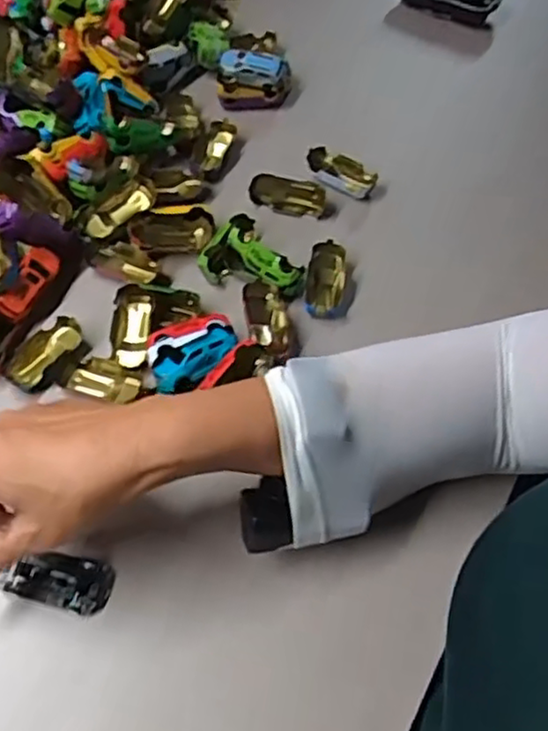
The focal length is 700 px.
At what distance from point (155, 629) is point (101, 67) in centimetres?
49.3

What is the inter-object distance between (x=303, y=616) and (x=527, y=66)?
0.585m

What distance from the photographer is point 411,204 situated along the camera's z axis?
24.03 inches

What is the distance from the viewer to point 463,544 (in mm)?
419

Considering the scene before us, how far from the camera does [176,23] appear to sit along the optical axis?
670mm

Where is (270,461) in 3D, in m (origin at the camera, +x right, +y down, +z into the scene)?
(-0.002, 0.050, 0.372)

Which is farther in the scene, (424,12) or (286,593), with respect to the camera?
(424,12)

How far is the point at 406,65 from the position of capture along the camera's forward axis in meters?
0.712

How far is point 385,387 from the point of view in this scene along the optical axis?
0.395 metres

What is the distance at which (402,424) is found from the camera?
398 mm

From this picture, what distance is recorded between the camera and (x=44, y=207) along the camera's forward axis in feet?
1.771

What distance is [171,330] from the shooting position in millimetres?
487

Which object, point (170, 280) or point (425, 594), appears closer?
point (425, 594)

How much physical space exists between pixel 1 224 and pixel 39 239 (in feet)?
0.112

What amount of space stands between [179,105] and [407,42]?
24.3cm

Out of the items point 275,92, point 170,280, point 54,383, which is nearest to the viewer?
point 54,383

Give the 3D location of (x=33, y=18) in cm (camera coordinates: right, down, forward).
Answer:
(-23.7, -34.4, 66.0)

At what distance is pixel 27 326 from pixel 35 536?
0.697ft

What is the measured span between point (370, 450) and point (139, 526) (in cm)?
15.5

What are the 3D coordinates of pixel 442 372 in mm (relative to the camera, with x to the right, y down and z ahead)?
(97, 4, 410)

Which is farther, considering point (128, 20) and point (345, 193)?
point (128, 20)

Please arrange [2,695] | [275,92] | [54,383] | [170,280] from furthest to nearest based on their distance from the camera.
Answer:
[275,92] → [170,280] → [54,383] → [2,695]

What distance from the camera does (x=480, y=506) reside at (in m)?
0.429
